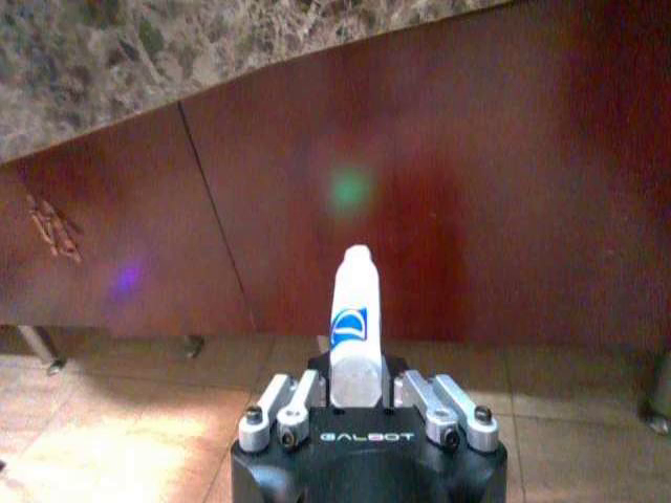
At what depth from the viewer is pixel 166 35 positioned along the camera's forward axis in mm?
422

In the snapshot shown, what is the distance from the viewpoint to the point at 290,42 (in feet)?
1.437

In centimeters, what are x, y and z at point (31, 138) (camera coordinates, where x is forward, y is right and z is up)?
(43.2, -38.9, 11.5)

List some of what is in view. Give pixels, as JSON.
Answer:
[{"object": "tube", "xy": [353, 320]}]

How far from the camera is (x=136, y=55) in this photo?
423 millimetres

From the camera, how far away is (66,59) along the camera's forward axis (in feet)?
1.340

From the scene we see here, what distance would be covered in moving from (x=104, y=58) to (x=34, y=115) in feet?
0.344

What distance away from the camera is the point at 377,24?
0.404 metres

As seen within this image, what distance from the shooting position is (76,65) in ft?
1.354

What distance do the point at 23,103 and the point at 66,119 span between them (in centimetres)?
4.4

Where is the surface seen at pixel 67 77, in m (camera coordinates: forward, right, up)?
(0.415, -0.330, 0.167)

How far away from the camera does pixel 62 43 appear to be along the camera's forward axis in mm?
402

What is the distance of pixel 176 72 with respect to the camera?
440mm
